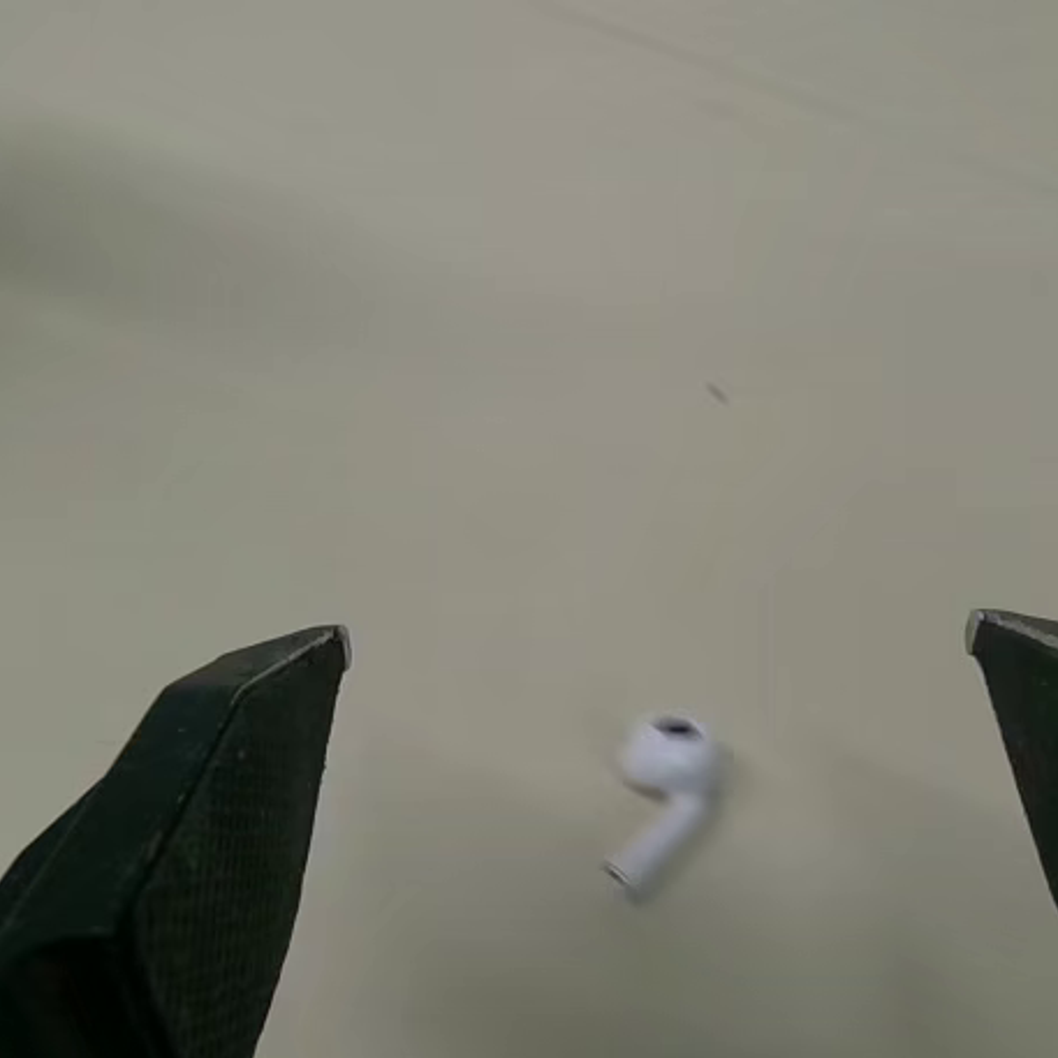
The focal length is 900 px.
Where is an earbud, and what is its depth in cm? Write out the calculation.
Position in the image: (670, 758)
Endpoints: (653, 891), (679, 717)
Apparent span = √((679 − 653)² + (891 − 717)²) = 176 px
True span ≈ 3.2 cm
Distance from the camera = focal length × true span ÷ apparent span = 900 × 3.2 ÷ 176 = 16.4 cm
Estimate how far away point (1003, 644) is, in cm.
9.6
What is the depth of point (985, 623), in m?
0.099
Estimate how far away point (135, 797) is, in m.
0.063
